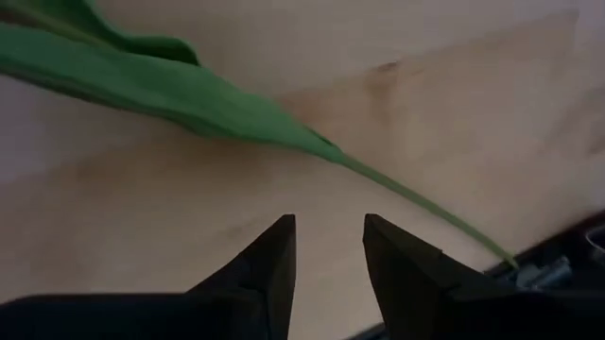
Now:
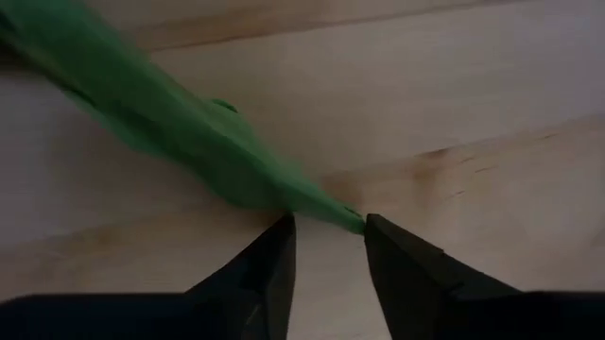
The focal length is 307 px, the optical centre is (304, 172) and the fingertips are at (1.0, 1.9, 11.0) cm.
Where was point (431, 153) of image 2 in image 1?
[382, 64]
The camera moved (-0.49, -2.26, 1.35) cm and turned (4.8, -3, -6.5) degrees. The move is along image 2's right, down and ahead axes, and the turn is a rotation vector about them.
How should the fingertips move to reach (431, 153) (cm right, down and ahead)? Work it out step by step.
Match in image 1: (382, 64)
Lens distortion: small
Corrected for the turn = (382, 64) rotated by (-4.8, 3, 6.5) degrees = (407, 101)
Parallax in y = 101 − 153 = -52 px
Pixels from centre = 101 − 172 = -71 px
Depth = (focal length × move down − pixels from centre × move ahead) / parallax = (307 × (-2.26) − (-71) × 1.35) / (-52) = (-693.82 − (-95.85)) / (-52) = -597.97 / (-52) = 11.5 cm
Right of the camera = (x − centre x) × depth / focal length = (431 − 304) × 11.5 / 307 = 4.8 cm
Down from the camera = (y − centre y) × depth / focal length = (153 − 172) × 11.5 / 307 = -0.7 cm
From the fingertips = (right, down, depth) − fingertips = (4.8, -0.7, 11.5) − (1.0, 1.9, 11.0) = (3.8, -2.6, 0.5) cm
Between the fingers? no
